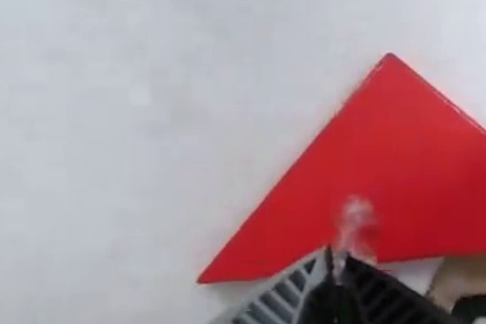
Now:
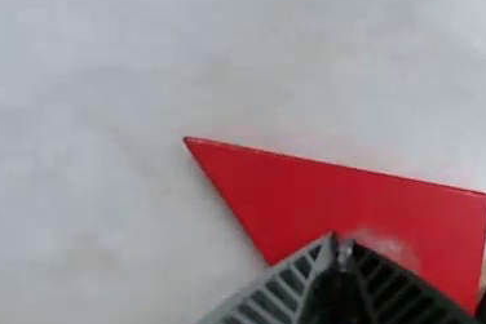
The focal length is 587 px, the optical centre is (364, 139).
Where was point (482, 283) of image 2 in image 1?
out of view
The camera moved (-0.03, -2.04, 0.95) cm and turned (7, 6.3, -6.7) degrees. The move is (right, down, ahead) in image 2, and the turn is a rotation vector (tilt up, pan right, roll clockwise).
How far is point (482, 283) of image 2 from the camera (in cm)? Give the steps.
In image 1: out of view, so can't triangulate
Depth by eye: about 13.4 cm
